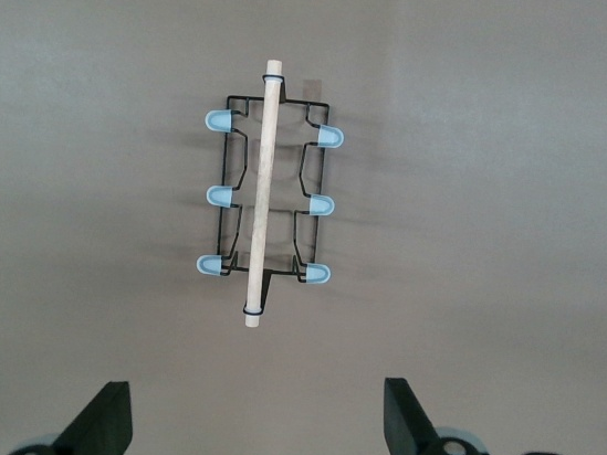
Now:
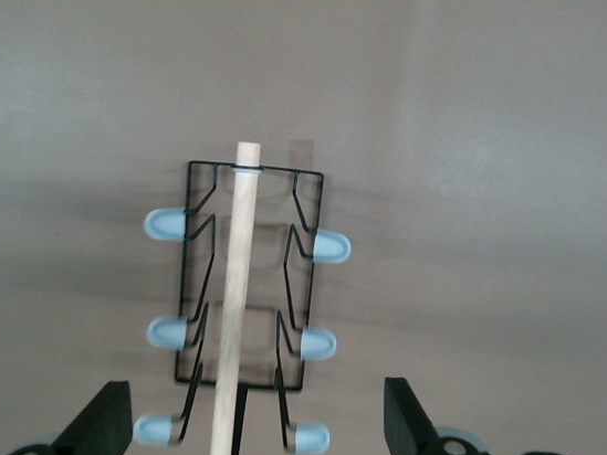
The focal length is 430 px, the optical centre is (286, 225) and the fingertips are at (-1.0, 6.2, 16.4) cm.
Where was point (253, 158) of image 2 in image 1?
[278, 70]
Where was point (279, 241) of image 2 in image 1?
[295, 158]
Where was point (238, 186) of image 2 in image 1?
[267, 86]
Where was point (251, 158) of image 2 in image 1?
[276, 70]
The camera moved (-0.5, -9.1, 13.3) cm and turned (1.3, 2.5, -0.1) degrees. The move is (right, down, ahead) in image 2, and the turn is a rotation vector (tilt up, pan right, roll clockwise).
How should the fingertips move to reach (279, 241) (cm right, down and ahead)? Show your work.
Same point in image 1: (295, 158)
Lens distortion: small
Without the rotation = (295, 158) rotated by (-1.3, -2.5, 0.1) degrees = (276, 168)
Parallax in y = 168 − 241 = -73 px
Pixels from centre = 168 − 225 = -57 px
Depth = (focal length × move down − pixels from centre × move ahead) ÷ parallax = (430 × (-9.1) − (-57) × 13.3) ÷ (-73) = (-3913 − (-758.1)) ÷ (-73) = -3154.9 ÷ (-73) = 43.2 cm
Right of the camera = (x − centre x) × depth ÷ focal length = (279 − 286) × 43.2 ÷ 430 = -0.7 cm
Down from the camera = (y − centre y) × depth ÷ focal length = (241 − 225) × 43.2 ÷ 430 = 1.6 cm
From the fingertips = (right, down, depth) − fingertips = (-0.7, 1.6, 43.2) − (-1.0, 6.2, 16.4) = (0.3, -4.6, 26.8) cm
Would the fingertips close on that exact spot? no
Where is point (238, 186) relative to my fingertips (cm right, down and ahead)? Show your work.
Same point in image 1: (267, 86)
Lens distortion: small
Without the rotation = (267, 86) rotated by (-1.3, -2.5, 0.1) degrees = (249, 96)
Parallax in y = 96 − 186 = -90 px
Pixels from centre = 96 − 225 = -129 px
Depth = (focal length × move down − pixels from centre × move ahead) ÷ parallax = (430 × (-9.1) − (-129) × 13.3) ÷ (-90) = (-3913 − (-1715.7)) ÷ (-90) = -2197.3 ÷ (-90) = 24.4 cm
Right of the camera = (x − centre x) × depth ÷ focal length = (238 − 286) × 24.4 ÷ 430 = -2.7 cm
Down from the camera = (y − centre y) × depth ÷ focal length = (186 − 225) × 24.4 ÷ 430 = -2.2 cm
From the fingertips = (right, down, depth) − fingertips = (-2.7, -2.2, 24.4) − (-1.0, 6.2, 16.4) = (-1.7, -8.4, 8.0) cm
Would the fingertips close on that exact spot? no
